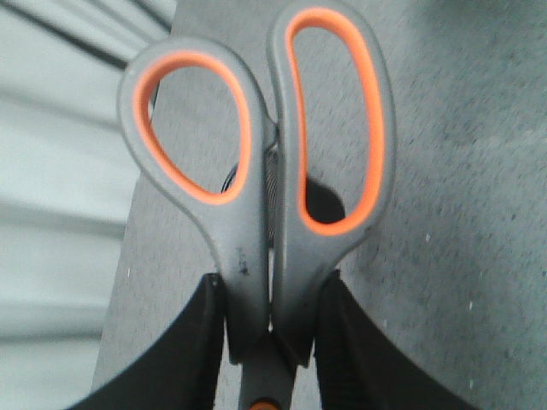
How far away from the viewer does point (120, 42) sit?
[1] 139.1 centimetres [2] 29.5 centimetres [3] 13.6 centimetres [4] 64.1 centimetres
4
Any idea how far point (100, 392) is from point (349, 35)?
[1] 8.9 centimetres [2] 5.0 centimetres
1
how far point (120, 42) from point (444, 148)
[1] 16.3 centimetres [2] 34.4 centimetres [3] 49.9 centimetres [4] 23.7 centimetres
3
